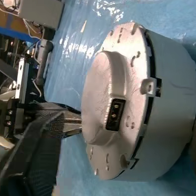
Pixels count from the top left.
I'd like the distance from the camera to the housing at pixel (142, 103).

79 mm

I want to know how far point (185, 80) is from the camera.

86 mm

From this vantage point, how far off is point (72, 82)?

361 mm

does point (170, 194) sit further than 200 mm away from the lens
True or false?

false

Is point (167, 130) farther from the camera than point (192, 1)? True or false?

false

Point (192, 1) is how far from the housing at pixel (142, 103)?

85 mm

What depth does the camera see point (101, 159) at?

114 mm

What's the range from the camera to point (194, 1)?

118 mm

